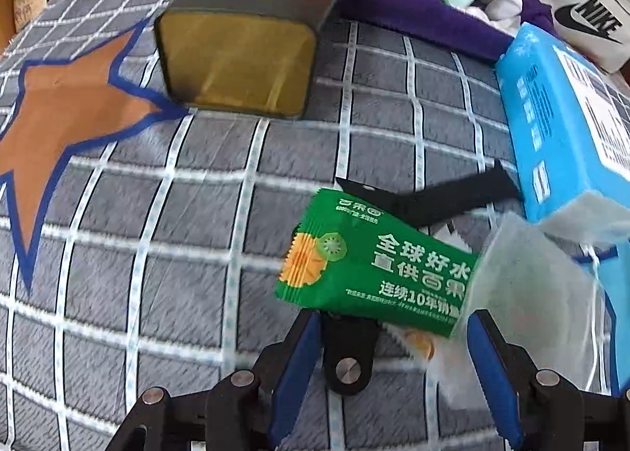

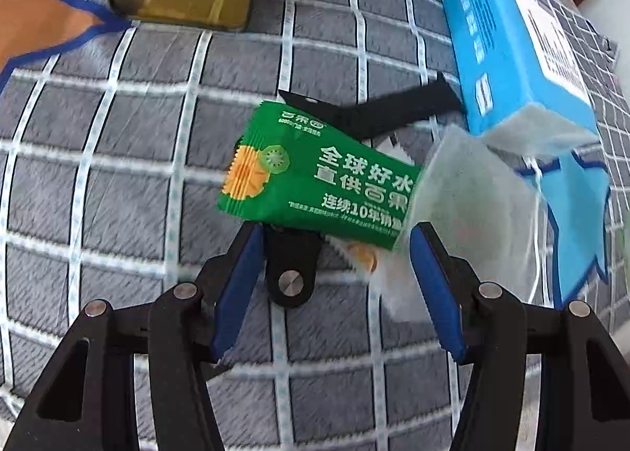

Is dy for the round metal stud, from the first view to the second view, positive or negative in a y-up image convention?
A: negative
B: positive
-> B
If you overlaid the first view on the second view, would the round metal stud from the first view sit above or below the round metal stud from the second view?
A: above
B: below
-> B
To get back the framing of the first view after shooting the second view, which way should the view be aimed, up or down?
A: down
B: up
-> B
